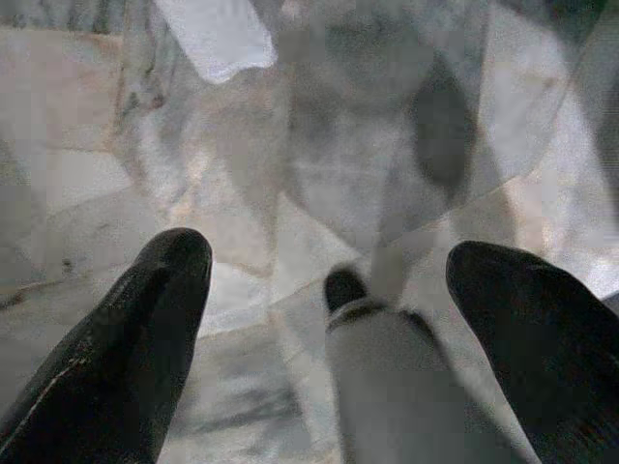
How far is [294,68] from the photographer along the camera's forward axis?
2.128 feet

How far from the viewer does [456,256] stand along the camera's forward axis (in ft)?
0.334

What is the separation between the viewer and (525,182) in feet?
2.055

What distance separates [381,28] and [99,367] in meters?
0.700

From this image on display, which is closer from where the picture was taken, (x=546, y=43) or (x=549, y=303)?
(x=549, y=303)

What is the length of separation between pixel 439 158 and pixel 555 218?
0.210 metres

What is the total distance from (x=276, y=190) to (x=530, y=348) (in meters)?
0.595

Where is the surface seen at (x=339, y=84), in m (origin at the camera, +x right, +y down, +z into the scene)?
(0.049, -0.245, 0.643)

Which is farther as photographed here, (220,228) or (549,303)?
(220,228)

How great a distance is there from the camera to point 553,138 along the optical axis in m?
0.623

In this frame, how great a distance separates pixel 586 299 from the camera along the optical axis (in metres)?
0.068

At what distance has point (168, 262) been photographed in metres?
0.079

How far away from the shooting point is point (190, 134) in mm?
663

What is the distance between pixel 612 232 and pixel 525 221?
0.450 feet

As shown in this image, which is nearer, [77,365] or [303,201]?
[77,365]

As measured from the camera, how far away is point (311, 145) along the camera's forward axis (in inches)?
25.49

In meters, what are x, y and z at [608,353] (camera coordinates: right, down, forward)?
(0.046, 0.018, 0.059)

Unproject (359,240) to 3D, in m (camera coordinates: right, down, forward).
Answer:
(0.080, 0.013, 0.643)

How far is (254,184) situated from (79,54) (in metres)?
0.389

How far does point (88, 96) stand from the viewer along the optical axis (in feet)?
2.231

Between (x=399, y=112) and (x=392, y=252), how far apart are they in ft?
0.755
